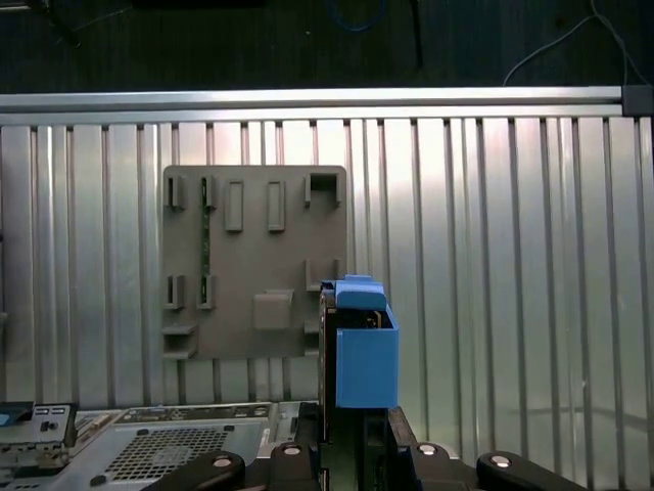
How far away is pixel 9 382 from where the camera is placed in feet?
1.464

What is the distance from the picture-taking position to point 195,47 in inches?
50.31

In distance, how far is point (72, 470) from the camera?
1.035ft

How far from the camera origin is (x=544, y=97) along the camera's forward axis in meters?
0.482

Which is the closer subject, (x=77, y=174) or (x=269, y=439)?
(x=269, y=439)

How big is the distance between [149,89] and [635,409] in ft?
4.617

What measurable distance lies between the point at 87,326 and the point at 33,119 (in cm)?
24.1

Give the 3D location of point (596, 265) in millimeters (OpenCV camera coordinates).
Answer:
(325, 18, 484)

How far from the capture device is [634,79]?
1.362 metres

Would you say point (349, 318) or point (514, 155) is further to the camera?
point (514, 155)

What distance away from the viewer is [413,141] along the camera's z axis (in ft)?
1.566

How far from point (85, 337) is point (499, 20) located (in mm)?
1498

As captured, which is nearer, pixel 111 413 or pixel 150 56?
pixel 111 413

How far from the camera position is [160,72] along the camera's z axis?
50.02 inches

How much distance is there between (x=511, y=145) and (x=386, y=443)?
451 millimetres

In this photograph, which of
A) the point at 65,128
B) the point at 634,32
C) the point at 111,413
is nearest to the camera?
the point at 111,413

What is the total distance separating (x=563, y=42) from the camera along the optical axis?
4.422 feet

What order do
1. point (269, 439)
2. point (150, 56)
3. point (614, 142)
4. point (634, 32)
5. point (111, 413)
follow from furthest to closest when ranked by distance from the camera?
point (634, 32)
point (150, 56)
point (614, 142)
point (111, 413)
point (269, 439)

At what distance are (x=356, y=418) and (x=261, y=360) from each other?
1.146 feet

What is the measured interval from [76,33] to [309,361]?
1.373 meters

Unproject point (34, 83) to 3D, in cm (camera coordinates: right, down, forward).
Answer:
(-91.8, -52.3, 125.1)

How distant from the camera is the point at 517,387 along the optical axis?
0.478 m

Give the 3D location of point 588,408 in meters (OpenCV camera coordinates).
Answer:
(0.314, 0.191, 0.482)
